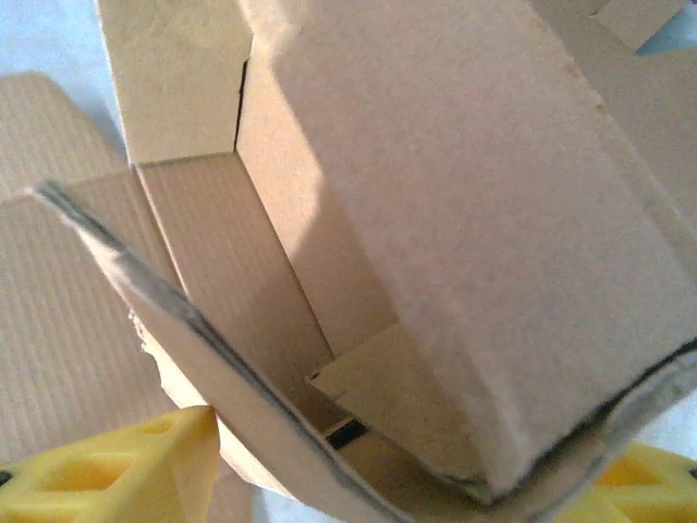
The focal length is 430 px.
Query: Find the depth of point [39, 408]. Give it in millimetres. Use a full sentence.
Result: Point [39, 408] appears at a camera distance of 161 mm.
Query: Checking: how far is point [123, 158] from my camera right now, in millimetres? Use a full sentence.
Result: From where the picture was taken, point [123, 158] is about 203 mm away.
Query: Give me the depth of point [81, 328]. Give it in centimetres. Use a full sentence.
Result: From where the picture was taken, point [81, 328] is about 17.4 cm away.
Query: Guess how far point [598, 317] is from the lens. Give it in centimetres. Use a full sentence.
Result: The estimated depth of point [598, 317] from the camera is 6.1 cm.
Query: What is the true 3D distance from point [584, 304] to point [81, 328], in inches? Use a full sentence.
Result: The vector from point [584, 304] to point [81, 328] has a length of 7.2 in.
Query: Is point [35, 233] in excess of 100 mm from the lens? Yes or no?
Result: Yes
